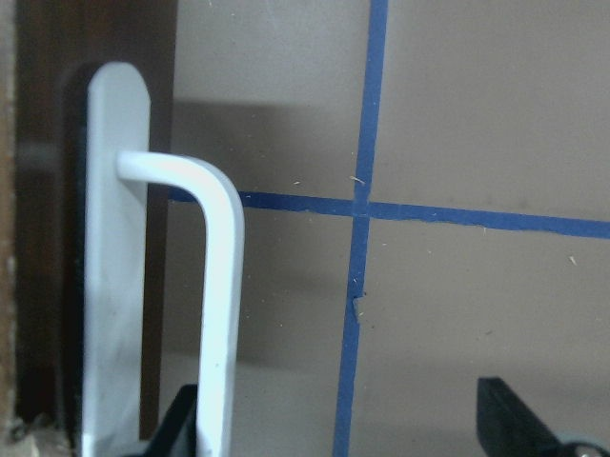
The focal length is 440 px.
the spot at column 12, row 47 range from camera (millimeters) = 101
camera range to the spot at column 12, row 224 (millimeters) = 105
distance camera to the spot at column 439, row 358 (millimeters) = 268
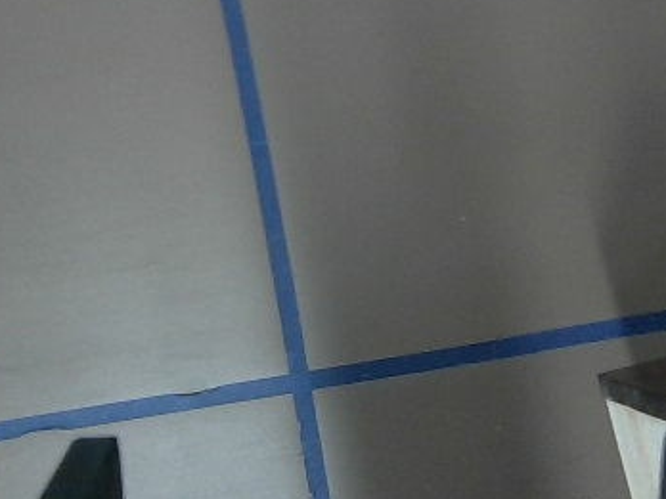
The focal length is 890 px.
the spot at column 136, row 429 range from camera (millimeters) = 437
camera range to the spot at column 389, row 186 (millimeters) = 436
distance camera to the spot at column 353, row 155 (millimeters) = 436
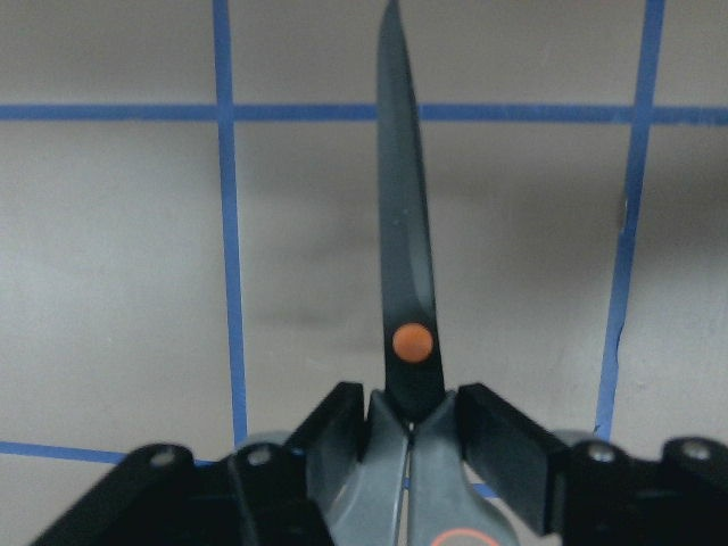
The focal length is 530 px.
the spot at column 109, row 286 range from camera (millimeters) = 338
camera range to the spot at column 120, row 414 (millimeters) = 350
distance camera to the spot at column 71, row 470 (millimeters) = 365
